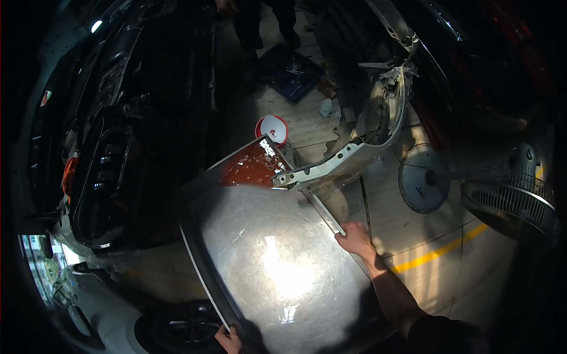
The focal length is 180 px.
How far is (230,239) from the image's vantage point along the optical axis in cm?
60.7

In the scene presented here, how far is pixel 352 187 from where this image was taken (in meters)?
1.062

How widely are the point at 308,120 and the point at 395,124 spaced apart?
2.240 ft

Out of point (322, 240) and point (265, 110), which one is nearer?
point (322, 240)

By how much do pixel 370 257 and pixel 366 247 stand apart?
29 millimetres

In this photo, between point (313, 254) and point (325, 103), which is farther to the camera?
point (325, 103)

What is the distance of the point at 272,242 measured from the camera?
58.6 centimetres

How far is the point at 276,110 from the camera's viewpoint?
1.159 metres

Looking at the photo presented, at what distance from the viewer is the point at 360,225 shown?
451mm

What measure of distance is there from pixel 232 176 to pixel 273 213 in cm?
22.9

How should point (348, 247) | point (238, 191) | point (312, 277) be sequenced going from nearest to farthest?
point (348, 247)
point (312, 277)
point (238, 191)

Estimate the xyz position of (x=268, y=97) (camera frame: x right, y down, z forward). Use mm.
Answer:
(-153, -530, 1177)

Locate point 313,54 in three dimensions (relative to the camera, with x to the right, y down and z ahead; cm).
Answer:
(17.0, -87.8, 112.1)

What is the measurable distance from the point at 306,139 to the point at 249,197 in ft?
1.931

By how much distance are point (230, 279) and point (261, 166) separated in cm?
44.4

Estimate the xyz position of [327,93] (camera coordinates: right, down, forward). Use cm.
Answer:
(24.1, -51.1, 106.8)

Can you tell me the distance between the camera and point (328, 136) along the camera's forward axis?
3.617ft

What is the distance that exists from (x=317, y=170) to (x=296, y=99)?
0.837 metres

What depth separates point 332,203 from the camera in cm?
108.8

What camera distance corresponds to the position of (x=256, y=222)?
0.630 m

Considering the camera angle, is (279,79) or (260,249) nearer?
(260,249)

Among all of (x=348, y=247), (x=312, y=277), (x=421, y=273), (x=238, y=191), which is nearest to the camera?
(x=348, y=247)

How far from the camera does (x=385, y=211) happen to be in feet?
3.316
